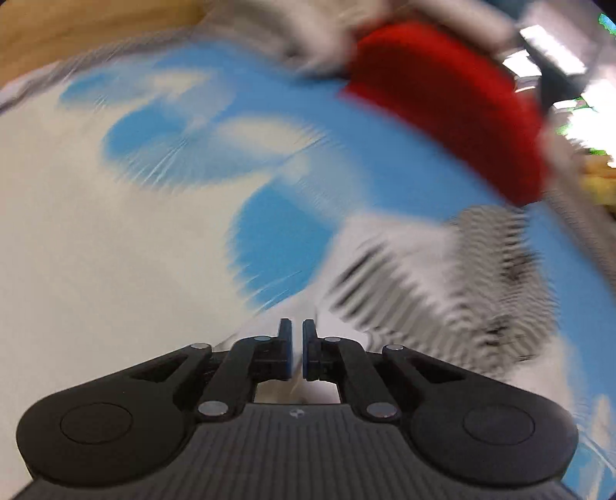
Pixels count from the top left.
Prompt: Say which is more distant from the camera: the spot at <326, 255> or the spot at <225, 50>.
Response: Of the two, the spot at <326, 255> and the spot at <225, 50>, the farther is the spot at <225, 50>.

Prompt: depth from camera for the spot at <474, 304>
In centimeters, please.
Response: The range from the camera to the spot at <474, 304> is 32.4 cm.

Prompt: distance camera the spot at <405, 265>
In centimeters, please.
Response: The camera's distance to the spot at <405, 265> comes out to 33.5 cm.

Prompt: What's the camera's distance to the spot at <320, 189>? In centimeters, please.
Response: The spot at <320, 189> is at a depth of 37.6 cm.

